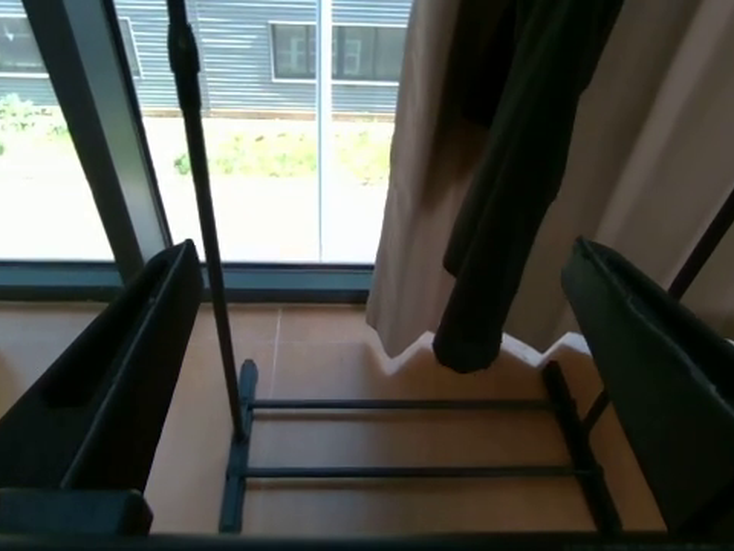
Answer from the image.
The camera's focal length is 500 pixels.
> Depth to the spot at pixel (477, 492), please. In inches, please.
41.7 in from the camera.
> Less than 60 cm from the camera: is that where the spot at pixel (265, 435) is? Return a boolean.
false
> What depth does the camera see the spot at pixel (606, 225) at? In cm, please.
103.7 cm, roughly.
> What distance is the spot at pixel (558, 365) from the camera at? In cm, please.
About 127.9 cm.
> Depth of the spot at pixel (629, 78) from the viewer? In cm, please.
It's about 85.5 cm away.
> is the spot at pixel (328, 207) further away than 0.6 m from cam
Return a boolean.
true
